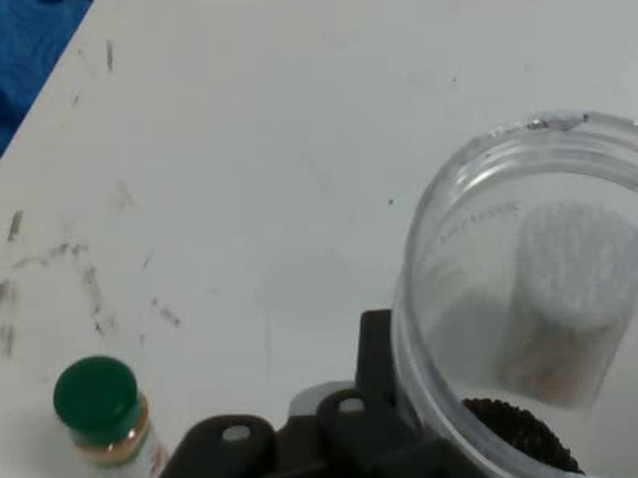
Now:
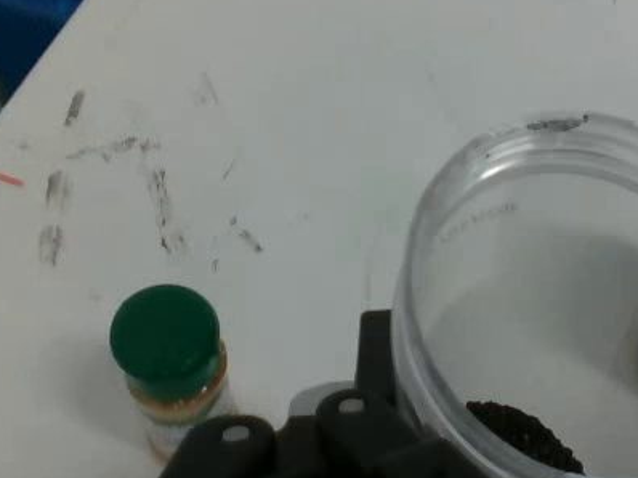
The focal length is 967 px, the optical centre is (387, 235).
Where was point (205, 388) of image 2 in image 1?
[133, 433]
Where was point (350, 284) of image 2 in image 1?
[254, 341]
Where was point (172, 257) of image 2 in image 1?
[105, 338]
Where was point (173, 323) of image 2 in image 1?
[100, 384]
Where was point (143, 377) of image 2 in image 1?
[83, 428]
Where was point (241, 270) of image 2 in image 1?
[164, 341]
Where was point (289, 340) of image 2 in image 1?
[207, 393]
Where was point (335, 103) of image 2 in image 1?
[232, 194]
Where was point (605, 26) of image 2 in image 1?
[450, 104]
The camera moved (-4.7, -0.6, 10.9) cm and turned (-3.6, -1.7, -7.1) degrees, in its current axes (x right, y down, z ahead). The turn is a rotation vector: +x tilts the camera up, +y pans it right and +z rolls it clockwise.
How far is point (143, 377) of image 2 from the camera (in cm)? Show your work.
In image 1: (83, 428)
Lens distortion: small
Without the rotation = (83, 428) rotated by (3.6, 1.7, 7.1) degrees = (99, 328)
Parallax in y = 328 - 377 = -49 px
Pixels from centre = 328 - 235 = 93 px
Depth = (focal length · move down - pixels from centre · move ahead) / parallax = (967 · (-0.6) - 93 · 10.9) / (-49) = (-580.2 - 1013.7) / (-49) = -1593.9 / (-49) = 32.5 cm
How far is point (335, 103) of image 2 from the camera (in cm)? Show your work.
In image 1: (232, 194)
Lens distortion: small
Without the rotation = (232, 194) rotated by (3.6, 1.7, 7.1) degrees = (271, 116)
Parallax in x = 271 - 335 = -64 px
Pixels from centre = 271 - 387 = -116 px
Depth = (focal length · move right - pixels from centre · move ahead) / parallax = (967 · (-4.7) - (-116) · 10.9) / (-64) = (-4544.9 - (-1264.4)) / (-64) = -3280.5 / (-64) = 51.3 cm
